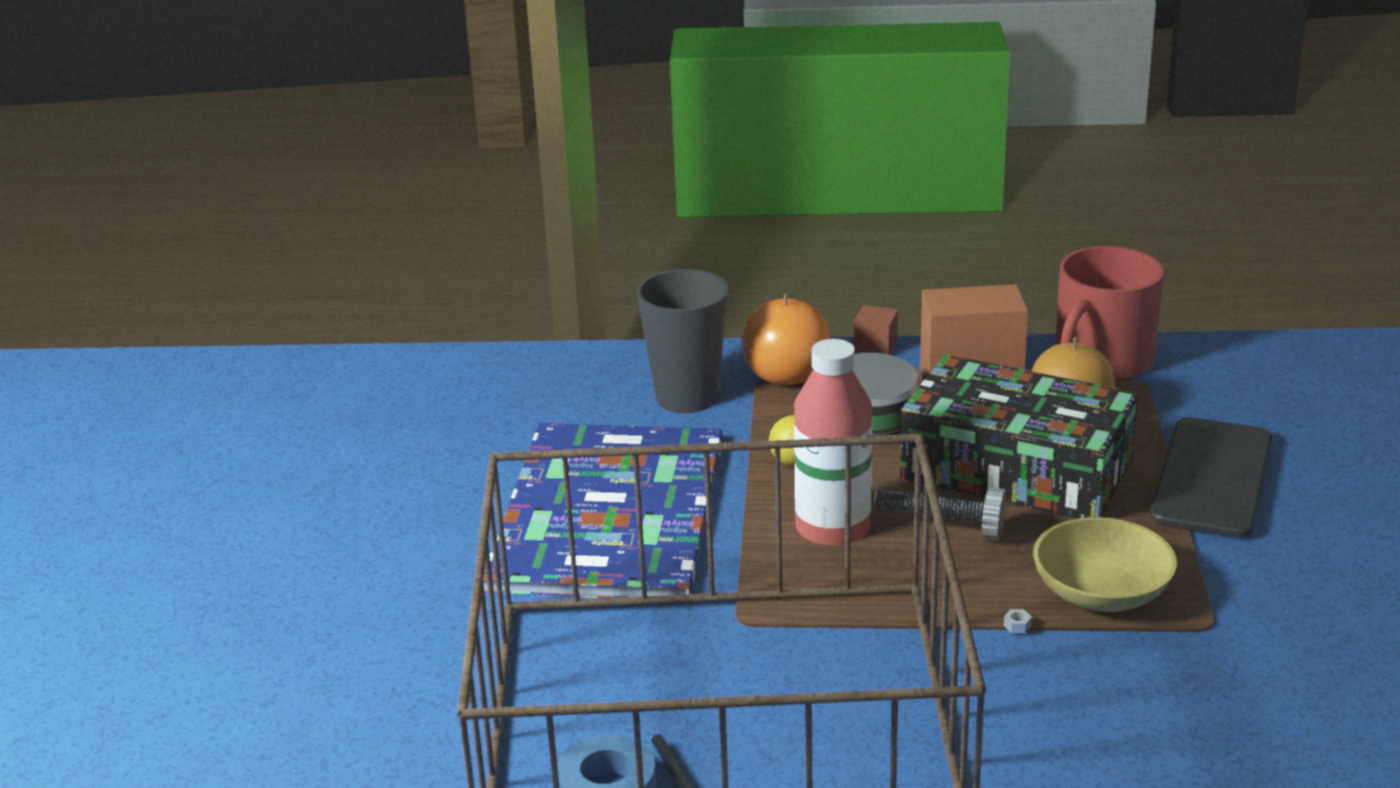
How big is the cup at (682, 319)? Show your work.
Real span ≈ 12.0 cm
Opposite edges: (682, 269), (682, 412)
Span in pixels = 412 - 269 = 143 px
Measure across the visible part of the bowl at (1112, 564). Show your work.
Real span ≈ 9.7 cm
Opposite edges: (1034, 557), (1174, 571)
Span in pixels = sqrt((1174 - 1034)^2 + (571 - 557)^2) = 141 px
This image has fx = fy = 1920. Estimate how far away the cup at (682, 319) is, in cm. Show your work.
Distance = focal length * real span / span in pixels = 1920 * 12.0 / 143 = 161.1 cm
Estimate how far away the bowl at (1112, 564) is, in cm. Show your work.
Distance = focal length * real span / span in pixels = 1920 * 9.7 / 141 = 132.1 cm
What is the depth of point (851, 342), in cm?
170.0
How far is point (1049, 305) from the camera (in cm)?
333.7
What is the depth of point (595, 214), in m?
2.920
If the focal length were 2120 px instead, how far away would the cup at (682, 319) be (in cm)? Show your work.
Distance = focal length * real span / span in pixels = 2120 * 12.0 / 143 = 177.9 cm
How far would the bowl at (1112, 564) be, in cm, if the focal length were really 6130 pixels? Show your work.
Distance = focal length * real span / span in pixels = 6130 * 9.7 / 141 = 421.7 cm
